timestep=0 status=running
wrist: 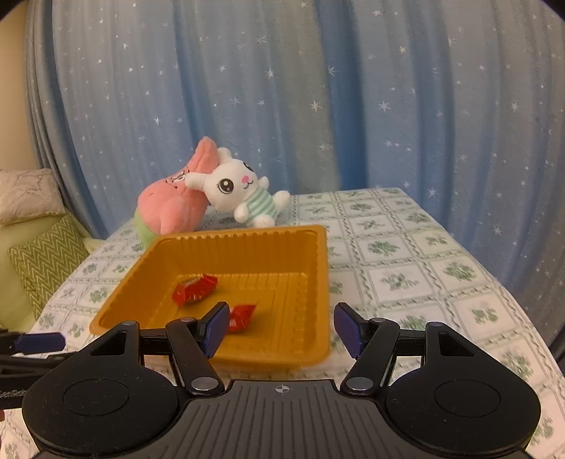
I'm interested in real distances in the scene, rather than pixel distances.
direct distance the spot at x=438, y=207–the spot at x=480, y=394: 79.5 centimetres
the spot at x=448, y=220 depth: 69.0 centimetres
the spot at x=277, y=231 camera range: 36.5 centimetres
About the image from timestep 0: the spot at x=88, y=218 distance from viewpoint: 111.0 centimetres
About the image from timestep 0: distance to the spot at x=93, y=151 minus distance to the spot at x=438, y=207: 24.4 centimetres
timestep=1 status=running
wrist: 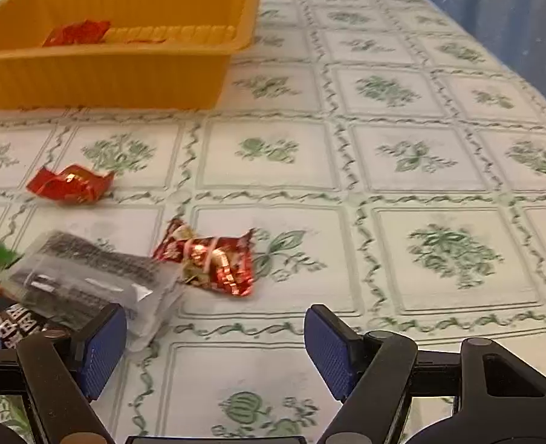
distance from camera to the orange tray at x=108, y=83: 29.7 centimetres
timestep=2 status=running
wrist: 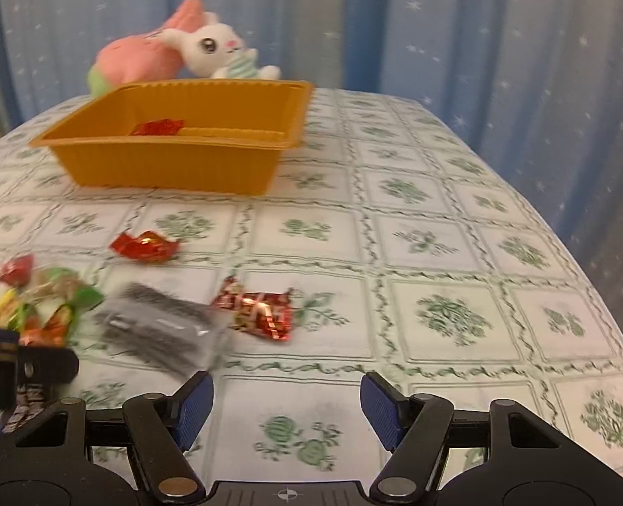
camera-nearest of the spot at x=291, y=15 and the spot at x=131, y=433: The spot at x=131, y=433
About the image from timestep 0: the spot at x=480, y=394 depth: 4.2 centimetres
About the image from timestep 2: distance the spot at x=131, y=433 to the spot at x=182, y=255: 20.5 centimetres
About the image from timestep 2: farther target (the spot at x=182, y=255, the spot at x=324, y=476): The spot at x=182, y=255
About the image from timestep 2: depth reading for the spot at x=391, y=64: 74.6 centimetres
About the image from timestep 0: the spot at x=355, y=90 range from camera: 59.5 centimetres
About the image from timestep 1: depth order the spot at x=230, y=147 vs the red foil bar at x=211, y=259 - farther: The spot at x=230, y=147
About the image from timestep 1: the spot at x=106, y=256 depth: 19.4 centimetres
